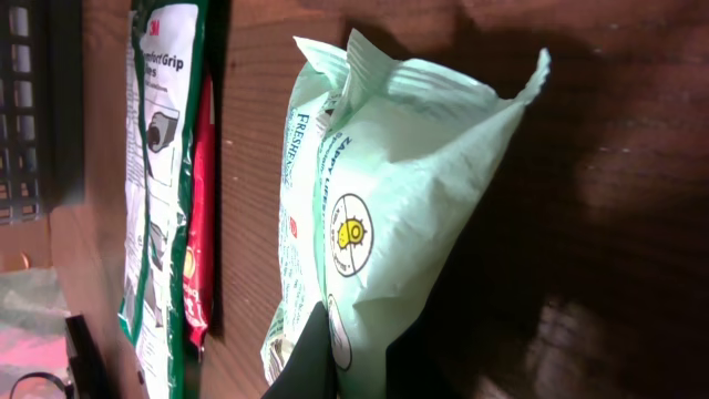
Q1. which one closer to camera, the spot at 239,222 or the spot at 561,49?
A1. the spot at 561,49

